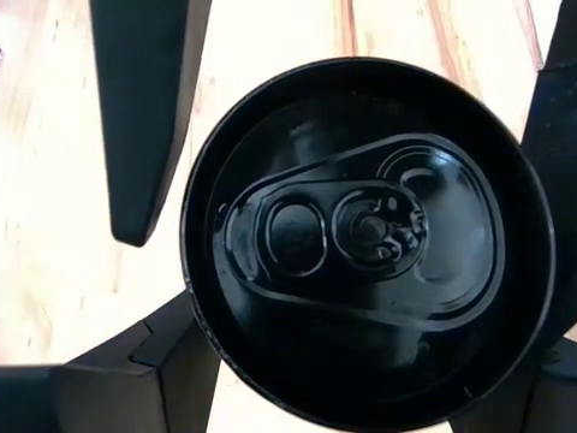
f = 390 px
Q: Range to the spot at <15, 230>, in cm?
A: 29.4 centimeters from the camera.
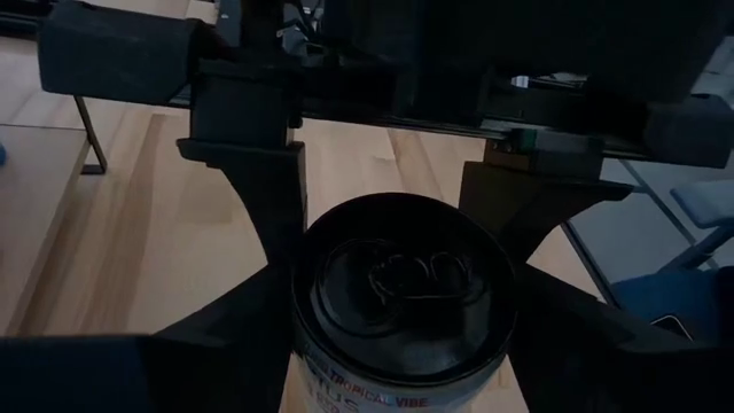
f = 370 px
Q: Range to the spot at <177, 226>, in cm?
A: 32.5 centimeters from the camera.
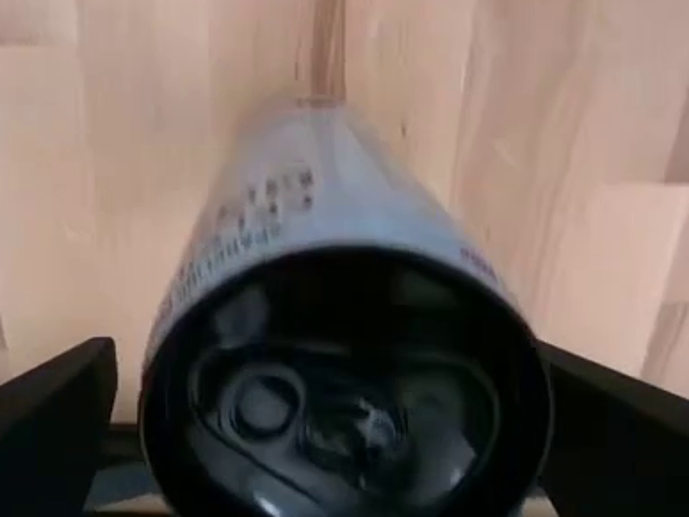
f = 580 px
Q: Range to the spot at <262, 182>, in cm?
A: 9.0 centimeters from the camera.
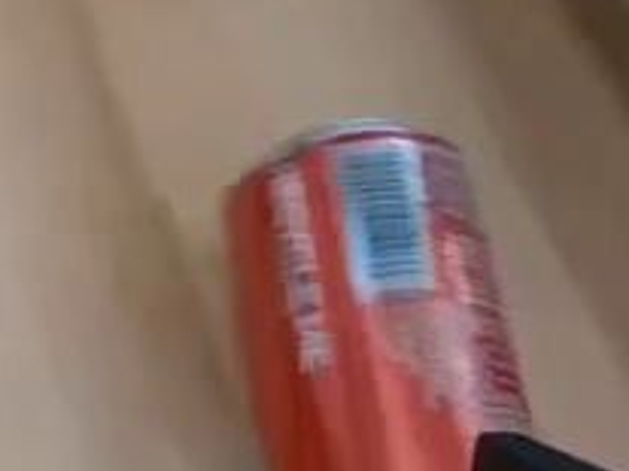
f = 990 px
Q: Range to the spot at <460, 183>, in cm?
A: 26.3 centimeters from the camera.
